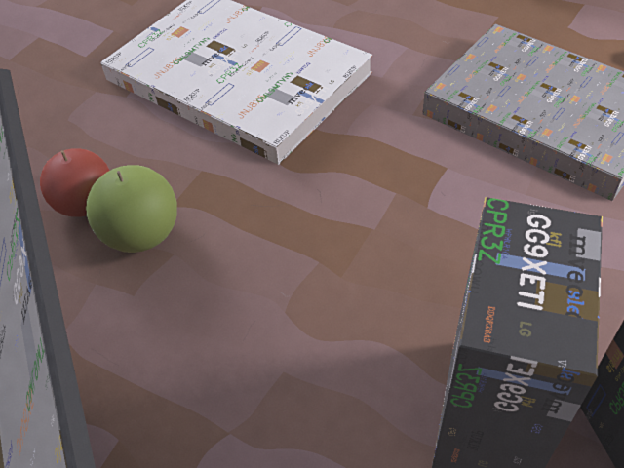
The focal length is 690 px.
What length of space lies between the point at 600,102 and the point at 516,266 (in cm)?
34.2

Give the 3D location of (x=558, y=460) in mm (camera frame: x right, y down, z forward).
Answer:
(161, 149, 455)

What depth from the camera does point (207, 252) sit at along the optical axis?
0.580 m

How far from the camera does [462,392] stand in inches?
14.28

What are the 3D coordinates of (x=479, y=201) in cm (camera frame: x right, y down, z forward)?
(14.5, -2.8, 60.0)

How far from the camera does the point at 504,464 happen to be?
0.416 meters

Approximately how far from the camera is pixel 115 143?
26.39 inches

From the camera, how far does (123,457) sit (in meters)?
0.471

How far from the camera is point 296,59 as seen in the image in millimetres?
702

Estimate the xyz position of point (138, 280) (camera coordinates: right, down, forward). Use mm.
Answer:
(-142, 38, 565)

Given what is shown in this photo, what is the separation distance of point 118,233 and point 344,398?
216mm

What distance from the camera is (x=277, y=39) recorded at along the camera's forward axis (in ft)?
2.380

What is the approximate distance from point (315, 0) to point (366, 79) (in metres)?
0.157

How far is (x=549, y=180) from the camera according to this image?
61.0 centimetres

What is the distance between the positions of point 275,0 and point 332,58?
160mm

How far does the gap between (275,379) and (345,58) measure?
13.82 inches

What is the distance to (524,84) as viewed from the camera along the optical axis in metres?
0.651

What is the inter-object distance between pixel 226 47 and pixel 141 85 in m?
0.098
